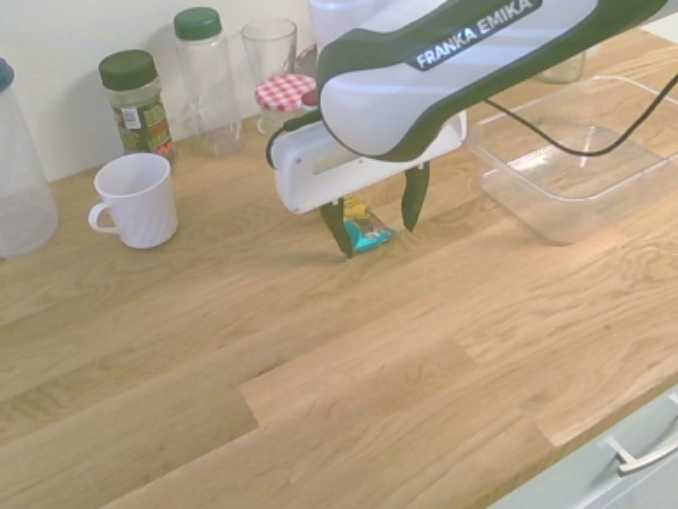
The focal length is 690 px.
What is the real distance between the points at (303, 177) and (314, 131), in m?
0.043
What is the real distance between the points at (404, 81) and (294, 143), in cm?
20.6
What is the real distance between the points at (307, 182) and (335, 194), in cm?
3.9
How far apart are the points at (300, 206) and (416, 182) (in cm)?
13.7
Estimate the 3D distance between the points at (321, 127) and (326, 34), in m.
0.098
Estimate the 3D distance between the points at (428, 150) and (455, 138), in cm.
3.1
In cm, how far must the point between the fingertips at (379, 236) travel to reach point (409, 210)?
4.4
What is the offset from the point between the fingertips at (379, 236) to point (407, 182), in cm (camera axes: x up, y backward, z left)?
6.0, 2.9, -2.8
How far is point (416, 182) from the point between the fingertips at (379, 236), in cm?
8.0
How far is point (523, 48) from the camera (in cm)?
38.3
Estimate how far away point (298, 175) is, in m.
0.634
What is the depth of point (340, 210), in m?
0.695
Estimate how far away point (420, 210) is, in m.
0.751
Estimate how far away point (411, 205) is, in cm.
74.7
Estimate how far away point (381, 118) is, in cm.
45.5
